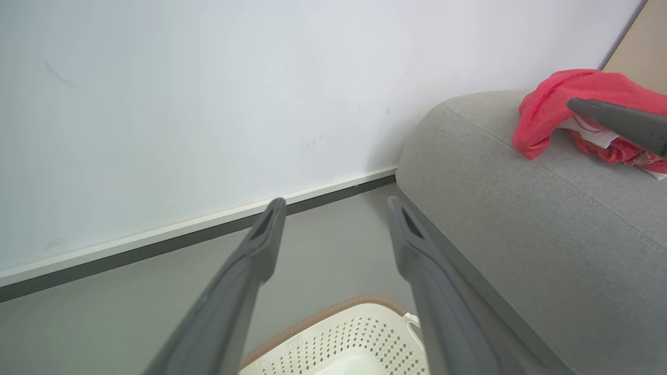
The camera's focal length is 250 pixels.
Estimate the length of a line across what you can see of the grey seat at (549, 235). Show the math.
True span: about 29.7 cm
Endpoints: (500, 315), (597, 159)
Span in pixels = sqrt((597 - 500)^2 + (315 - 159)^2) = 184 px
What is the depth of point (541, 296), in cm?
37.9
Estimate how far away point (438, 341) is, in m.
0.074
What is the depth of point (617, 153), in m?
0.338
